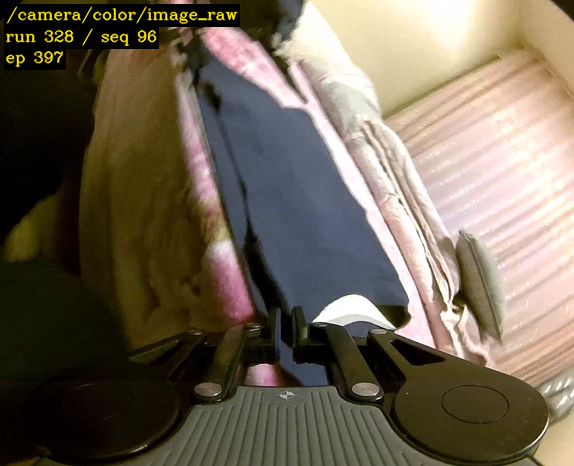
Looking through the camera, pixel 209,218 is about 15.6 cm away.
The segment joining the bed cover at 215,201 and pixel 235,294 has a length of 6.1 cm.
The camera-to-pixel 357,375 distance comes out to 6.3 cm.
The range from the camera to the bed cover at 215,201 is 16.3 cm.
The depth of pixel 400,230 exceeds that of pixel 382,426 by 64.5 cm.
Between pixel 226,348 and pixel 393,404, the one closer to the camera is pixel 393,404.
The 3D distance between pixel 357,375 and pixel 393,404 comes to 1.3 cm.
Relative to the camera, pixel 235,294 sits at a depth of 14.3 cm.
